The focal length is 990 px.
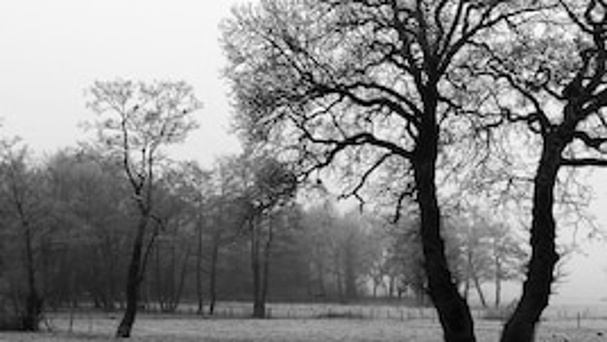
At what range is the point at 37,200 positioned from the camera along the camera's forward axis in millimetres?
63525

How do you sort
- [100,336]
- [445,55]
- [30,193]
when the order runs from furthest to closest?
1. [30,193]
2. [100,336]
3. [445,55]

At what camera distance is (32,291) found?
52.8 metres

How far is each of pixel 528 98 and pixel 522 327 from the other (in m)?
7.38

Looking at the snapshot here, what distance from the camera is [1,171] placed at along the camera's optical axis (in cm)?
5947

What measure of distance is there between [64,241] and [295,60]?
40623 millimetres

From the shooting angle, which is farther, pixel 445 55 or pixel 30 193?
pixel 30 193

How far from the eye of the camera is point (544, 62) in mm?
31709

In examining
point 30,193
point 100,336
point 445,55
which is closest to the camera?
point 445,55

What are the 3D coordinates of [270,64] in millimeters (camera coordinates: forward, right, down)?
(32945, -1107, -3474)

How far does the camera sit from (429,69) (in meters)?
32.7

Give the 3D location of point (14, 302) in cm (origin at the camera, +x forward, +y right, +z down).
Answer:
(5337, -1590, 722)

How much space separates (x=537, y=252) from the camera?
1288 inches

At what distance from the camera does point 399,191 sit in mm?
34994

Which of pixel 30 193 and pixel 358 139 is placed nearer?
pixel 358 139

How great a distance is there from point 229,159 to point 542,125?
44606mm

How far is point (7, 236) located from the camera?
6535 cm

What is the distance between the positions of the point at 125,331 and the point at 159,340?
3.93 metres

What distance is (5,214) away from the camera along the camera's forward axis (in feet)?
204

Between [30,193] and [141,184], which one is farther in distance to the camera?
[30,193]

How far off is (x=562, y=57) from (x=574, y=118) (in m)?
1.94

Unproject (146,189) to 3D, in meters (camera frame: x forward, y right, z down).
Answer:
(54.08, -8.65, 0.99)

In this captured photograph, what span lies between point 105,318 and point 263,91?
44802 millimetres
